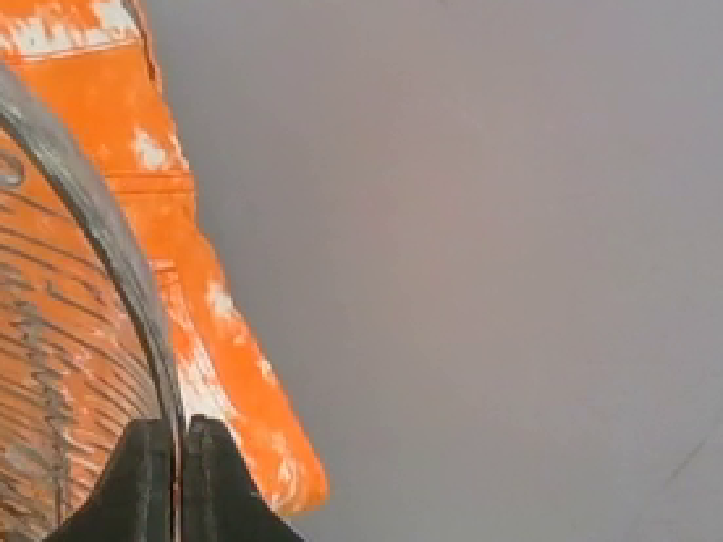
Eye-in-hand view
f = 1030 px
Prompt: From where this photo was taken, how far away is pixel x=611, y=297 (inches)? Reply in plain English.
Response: The distance between the camera and pixel x=611, y=297 comes out to 20.0 in.

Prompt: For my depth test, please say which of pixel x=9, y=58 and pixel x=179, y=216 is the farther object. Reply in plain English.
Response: Ranking pixel x=9, y=58 and pixel x=179, y=216 by depth, the farther comes out as pixel x=179, y=216.

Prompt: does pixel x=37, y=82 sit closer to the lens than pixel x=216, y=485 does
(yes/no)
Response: no

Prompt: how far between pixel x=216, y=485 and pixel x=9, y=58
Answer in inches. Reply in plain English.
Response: Between pixel x=216, y=485 and pixel x=9, y=58, the distance is 12.2 in.

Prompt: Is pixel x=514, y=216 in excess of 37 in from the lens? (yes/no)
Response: no

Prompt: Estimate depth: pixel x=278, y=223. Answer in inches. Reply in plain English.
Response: From the viewpoint of this photo, pixel x=278, y=223 is 22.0 in away.

